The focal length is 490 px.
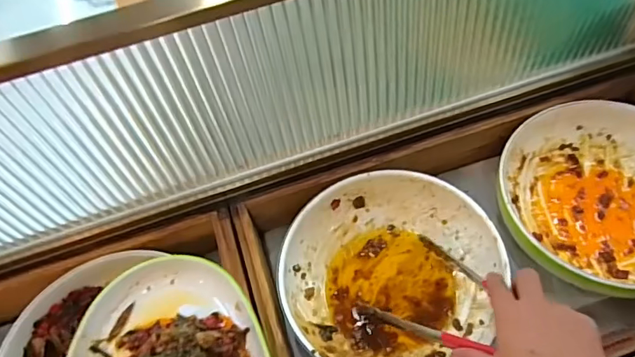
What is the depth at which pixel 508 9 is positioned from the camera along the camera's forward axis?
31.37 inches

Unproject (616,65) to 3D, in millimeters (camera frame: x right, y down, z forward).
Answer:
(394, -148, 641)

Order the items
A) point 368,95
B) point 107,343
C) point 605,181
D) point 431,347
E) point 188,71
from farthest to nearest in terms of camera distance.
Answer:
point 368,95
point 188,71
point 605,181
point 431,347
point 107,343

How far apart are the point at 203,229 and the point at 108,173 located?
18.14 inches

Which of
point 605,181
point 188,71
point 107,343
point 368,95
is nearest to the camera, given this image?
point 107,343

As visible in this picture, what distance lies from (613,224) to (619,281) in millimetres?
82

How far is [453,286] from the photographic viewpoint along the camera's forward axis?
0.557 meters

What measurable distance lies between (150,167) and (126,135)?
3.33 inches

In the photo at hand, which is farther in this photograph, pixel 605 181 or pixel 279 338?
pixel 605 181

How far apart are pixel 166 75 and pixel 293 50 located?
206mm

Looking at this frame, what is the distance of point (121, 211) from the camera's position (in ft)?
1.878

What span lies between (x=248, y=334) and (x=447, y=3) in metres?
0.587

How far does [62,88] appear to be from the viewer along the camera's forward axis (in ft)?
2.682

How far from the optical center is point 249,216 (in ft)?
1.909

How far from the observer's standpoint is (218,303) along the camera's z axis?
0.471 meters

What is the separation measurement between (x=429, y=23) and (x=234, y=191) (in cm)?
42.8

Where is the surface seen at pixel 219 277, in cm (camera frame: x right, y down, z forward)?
(-9.3, 9.4, 47.2)

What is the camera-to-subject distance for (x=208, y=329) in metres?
0.448

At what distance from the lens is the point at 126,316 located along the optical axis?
47.8cm

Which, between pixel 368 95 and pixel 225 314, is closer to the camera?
pixel 225 314

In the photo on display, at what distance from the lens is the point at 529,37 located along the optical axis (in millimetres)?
842

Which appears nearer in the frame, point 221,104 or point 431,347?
point 431,347

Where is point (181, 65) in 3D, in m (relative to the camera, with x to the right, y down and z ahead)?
(-0.214, -0.177, 0.800)
